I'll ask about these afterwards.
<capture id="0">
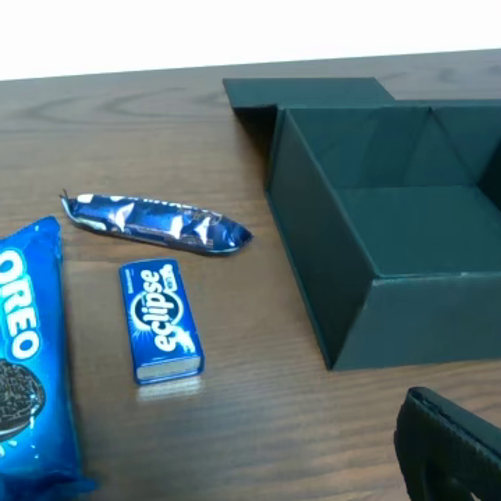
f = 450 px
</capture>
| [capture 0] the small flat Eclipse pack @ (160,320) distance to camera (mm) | 262 |
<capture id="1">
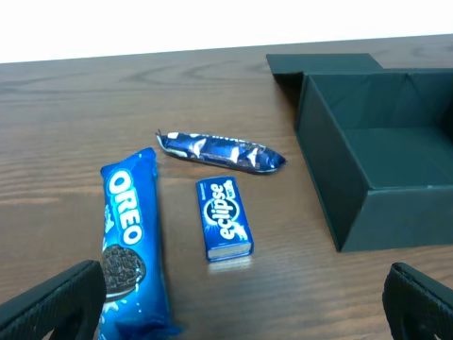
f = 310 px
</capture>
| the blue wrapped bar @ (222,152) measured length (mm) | 141 |
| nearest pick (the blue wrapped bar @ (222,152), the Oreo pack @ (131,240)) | Oreo pack |
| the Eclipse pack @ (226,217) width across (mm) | 37 |
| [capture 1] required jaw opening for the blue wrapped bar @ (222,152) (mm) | 32 |
